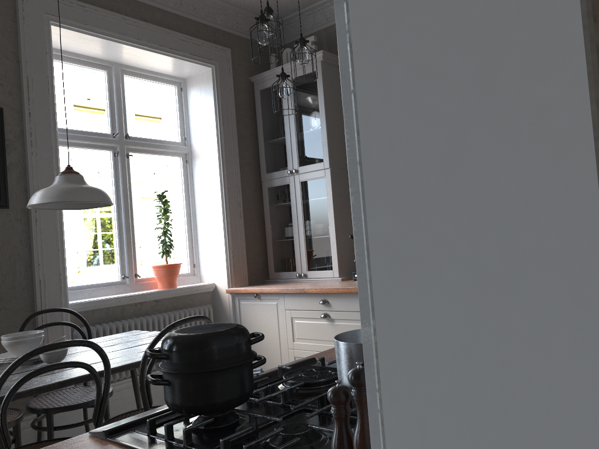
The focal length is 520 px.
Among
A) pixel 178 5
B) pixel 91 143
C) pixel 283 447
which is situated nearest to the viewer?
pixel 283 447

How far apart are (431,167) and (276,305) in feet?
12.4

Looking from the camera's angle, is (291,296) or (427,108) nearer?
(427,108)

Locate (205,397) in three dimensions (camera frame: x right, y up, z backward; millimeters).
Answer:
(-207, -306, -918)

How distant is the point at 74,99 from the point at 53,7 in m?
4.56

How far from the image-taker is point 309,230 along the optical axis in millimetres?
4432

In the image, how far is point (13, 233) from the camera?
10.4ft

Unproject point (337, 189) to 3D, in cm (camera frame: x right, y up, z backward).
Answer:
(13, 29, -431)

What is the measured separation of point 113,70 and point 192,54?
645 millimetres

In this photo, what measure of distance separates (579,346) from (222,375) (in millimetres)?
726

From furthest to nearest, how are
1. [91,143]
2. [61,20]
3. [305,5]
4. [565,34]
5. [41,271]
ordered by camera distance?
[305,5] > [91,143] > [61,20] > [41,271] > [565,34]

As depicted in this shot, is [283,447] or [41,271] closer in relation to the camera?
[283,447]

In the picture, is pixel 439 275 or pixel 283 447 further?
pixel 283 447

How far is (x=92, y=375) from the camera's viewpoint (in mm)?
1917

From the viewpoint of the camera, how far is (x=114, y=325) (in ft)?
12.3

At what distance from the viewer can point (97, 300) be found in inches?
146

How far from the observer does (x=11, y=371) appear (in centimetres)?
169

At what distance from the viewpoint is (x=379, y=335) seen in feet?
1.33

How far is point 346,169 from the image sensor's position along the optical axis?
175 inches

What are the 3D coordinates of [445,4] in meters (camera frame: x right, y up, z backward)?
(0.09, 0.15, -0.37)

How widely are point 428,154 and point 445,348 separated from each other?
0.46 feet

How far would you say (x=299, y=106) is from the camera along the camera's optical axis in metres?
4.47

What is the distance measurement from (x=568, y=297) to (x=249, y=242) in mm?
4419
